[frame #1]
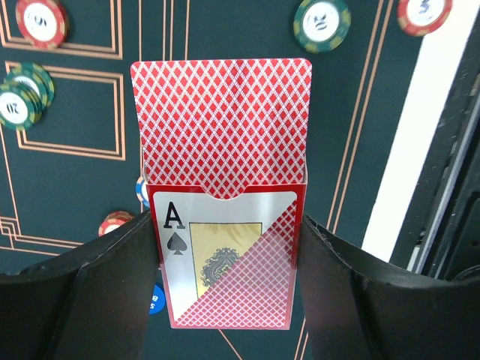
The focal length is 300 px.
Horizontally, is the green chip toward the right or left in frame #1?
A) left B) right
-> B) right
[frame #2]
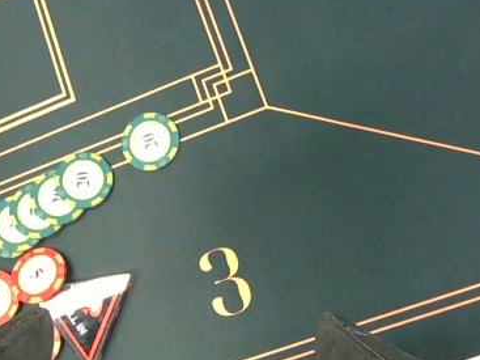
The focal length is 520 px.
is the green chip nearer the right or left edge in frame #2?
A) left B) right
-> A) left
